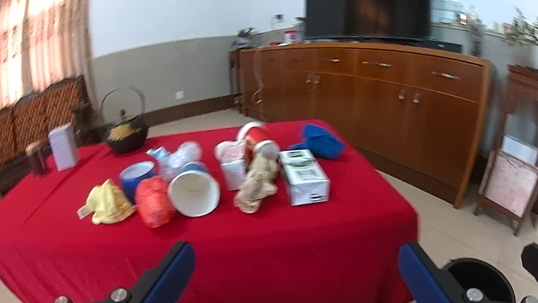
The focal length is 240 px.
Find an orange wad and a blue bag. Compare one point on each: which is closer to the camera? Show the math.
Orange wad: at (155, 201), depth ≈ 29.5 cm
Blue bag: at (317, 140), depth ≈ 48.6 cm
Compare the depths: 29.5 < 48.6
Closer to the camera: orange wad
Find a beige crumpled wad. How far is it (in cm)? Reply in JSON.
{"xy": [258, 185], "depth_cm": 34.3}
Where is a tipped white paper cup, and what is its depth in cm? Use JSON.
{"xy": [194, 190], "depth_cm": 32.9}
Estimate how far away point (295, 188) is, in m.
0.346
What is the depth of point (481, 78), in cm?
78.1
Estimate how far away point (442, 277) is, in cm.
7.4
